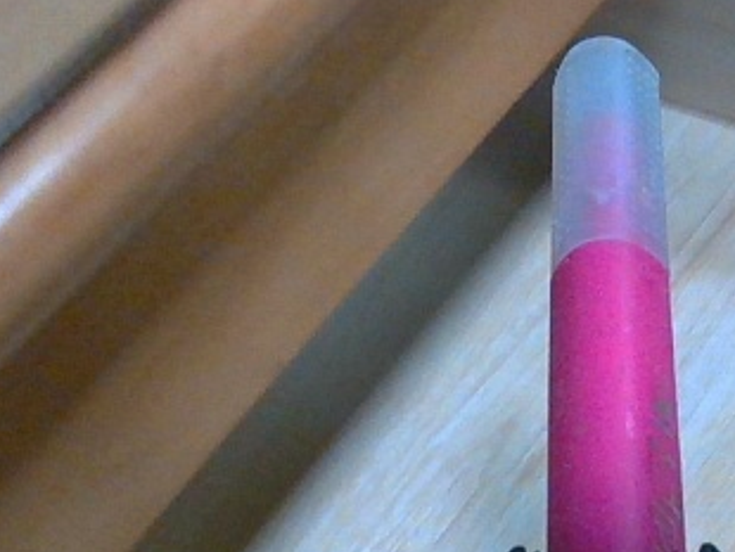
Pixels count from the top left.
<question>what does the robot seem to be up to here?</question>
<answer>probably reaching for or holding a pen</answer>
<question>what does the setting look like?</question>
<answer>a pale wood-look surface beside something brown</answer>
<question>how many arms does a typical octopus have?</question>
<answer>an octopus typically has eight arms.</answer>
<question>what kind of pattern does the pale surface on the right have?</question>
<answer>faint streaks like wood grain</answer>
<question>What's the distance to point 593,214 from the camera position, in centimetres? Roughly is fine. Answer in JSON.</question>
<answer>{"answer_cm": 12}</answer>
